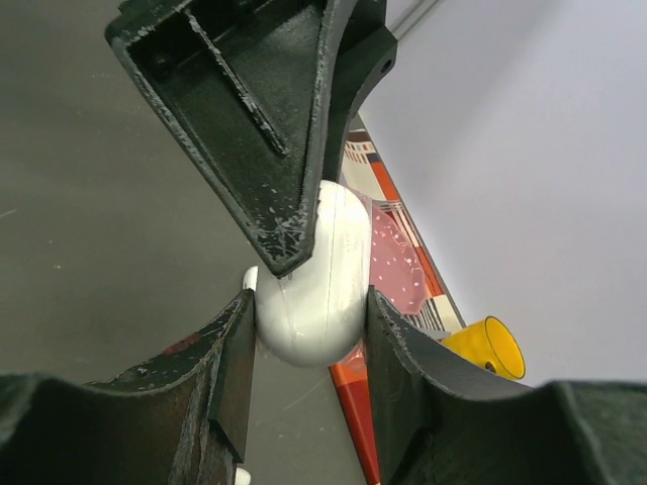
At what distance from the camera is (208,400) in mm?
80

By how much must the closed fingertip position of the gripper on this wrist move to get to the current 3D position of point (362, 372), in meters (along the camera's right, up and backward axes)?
(0.046, -0.117, -0.280)

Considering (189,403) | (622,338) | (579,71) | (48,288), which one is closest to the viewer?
(189,403)

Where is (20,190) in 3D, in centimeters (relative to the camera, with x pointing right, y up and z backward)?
(-22.8, 4.2, -29.4)

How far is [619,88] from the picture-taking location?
0.581 m

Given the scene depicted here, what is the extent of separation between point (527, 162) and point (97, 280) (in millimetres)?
652

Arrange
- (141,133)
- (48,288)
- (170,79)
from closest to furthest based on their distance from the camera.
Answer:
1. (170,79)
2. (48,288)
3. (141,133)

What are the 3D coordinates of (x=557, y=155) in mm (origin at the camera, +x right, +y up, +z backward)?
(377, 146, -632)

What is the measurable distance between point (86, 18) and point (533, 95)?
2.157ft

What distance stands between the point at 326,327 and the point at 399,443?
0.044 meters

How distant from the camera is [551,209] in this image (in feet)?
2.083

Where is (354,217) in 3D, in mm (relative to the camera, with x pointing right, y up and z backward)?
(11, 10, -142)

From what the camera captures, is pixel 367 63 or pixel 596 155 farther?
pixel 596 155

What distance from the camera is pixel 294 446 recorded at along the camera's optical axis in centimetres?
34.0

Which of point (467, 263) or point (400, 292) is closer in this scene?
point (400, 292)

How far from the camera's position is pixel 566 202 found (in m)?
0.620

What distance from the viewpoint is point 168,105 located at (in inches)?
4.63

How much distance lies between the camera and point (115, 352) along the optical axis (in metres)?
0.281

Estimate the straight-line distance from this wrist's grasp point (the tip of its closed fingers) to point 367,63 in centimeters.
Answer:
11.2

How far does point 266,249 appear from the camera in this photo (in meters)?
0.116

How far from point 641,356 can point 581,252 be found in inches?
6.40

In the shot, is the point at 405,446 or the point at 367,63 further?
the point at 367,63

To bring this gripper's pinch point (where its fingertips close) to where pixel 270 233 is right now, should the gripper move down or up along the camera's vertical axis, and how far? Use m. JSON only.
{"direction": "up", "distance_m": 0.024}

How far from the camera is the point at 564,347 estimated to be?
2.010ft

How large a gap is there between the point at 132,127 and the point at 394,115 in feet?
1.902

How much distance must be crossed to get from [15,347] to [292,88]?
247 millimetres

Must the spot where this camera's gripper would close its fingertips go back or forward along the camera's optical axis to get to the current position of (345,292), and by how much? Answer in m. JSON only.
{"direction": "back", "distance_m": 0.019}
